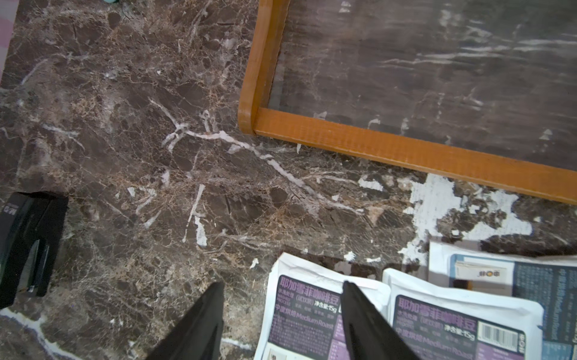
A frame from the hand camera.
hmm, the white-backed pouch at (301, 333)... left of my hand or right? Answer: Right, that's it.
What forward distance along the gripper's pointing direction separates the fingertips from the white-backed pouch at (301, 333)? Answer: Close to 3.4 cm.
Does the robot need to move its hand up or down, as its camera sees things, to point at the white-backed pouch at (301, 333)? Answer: The answer is down.
